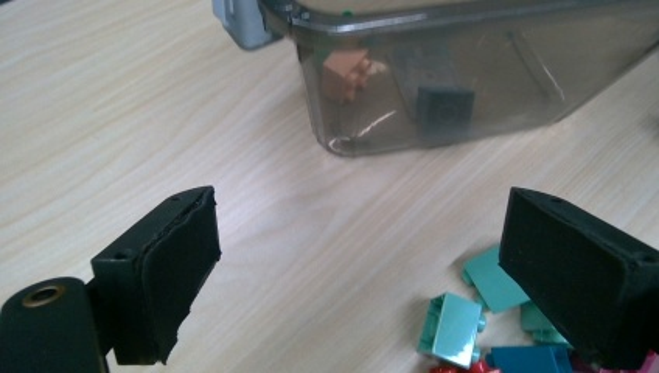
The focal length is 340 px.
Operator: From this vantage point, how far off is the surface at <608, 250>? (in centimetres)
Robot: Roughly 6.3 centimetres.
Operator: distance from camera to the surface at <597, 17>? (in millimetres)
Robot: Maybe 130 millimetres.
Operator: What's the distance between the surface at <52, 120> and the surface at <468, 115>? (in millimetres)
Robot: Close to 309 millimetres.
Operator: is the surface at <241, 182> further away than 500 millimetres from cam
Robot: no
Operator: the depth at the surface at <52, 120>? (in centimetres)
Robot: 26.4 centimetres from the camera.
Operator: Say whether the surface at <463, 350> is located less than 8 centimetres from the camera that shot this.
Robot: no
